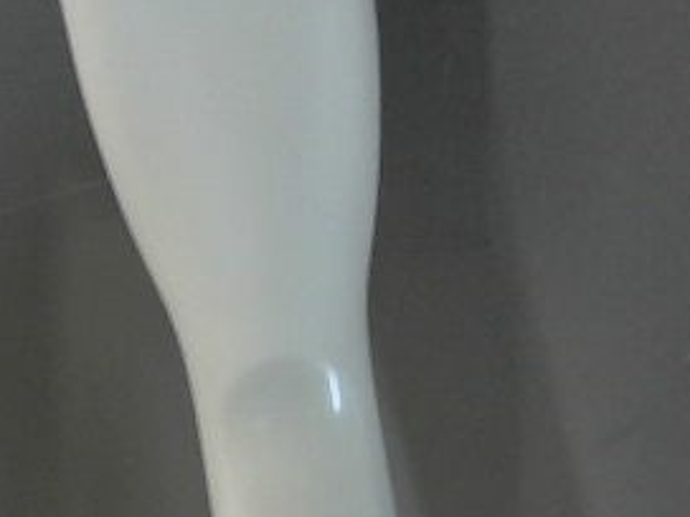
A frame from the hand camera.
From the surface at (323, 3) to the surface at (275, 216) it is 26 mm.
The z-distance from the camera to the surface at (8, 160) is 198 mm.
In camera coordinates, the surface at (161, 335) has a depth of 203 mm.
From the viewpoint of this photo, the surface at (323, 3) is 144 mm away.
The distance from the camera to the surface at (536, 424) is 207 mm.
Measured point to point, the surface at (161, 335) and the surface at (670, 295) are 87 mm apart.
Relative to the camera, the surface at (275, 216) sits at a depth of 145 mm.
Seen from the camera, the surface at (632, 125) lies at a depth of 200 mm.
